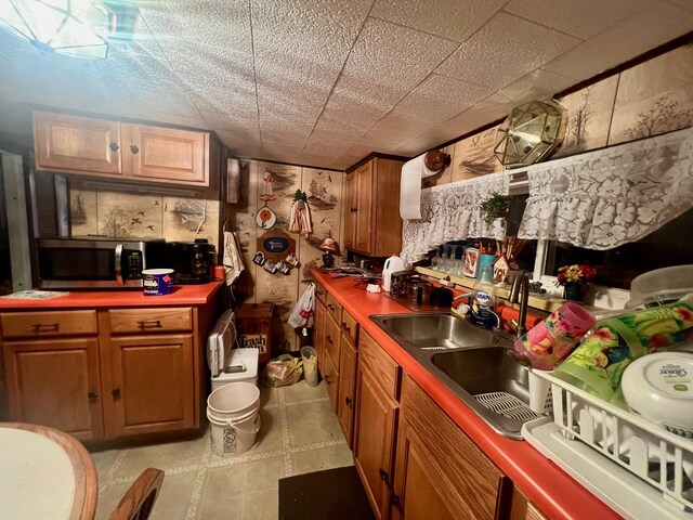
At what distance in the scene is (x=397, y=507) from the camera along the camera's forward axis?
1.00 metres

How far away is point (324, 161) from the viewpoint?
2.63m

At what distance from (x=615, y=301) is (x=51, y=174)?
11.2ft

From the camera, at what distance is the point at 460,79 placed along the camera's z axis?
1161 mm

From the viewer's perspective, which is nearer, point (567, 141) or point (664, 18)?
point (664, 18)

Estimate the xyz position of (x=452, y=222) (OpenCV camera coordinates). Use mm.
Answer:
(696, -246, 1729)

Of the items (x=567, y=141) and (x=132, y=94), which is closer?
(x=567, y=141)

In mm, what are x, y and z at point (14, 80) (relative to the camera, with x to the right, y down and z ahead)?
(-1726, -932, 1364)

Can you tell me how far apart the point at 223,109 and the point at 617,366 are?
2022 mm

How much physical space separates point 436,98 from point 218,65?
1.04 m

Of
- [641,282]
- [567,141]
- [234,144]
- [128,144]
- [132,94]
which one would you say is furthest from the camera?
[234,144]

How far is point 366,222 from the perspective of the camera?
2330 millimetres

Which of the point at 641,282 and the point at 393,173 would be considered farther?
the point at 393,173

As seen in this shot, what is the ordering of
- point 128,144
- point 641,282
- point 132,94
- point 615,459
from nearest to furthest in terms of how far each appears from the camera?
point 615,459 < point 641,282 < point 132,94 < point 128,144

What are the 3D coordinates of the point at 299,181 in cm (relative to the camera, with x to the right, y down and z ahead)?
(-50, -83, 279)

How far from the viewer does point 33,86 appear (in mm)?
1411

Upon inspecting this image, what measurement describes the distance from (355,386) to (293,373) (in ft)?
3.71

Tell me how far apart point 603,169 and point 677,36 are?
424mm

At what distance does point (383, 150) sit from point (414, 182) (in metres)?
0.45

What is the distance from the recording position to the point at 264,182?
268cm

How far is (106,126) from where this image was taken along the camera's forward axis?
5.66 ft

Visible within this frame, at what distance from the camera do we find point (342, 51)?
103 cm

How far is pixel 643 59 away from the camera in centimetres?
93
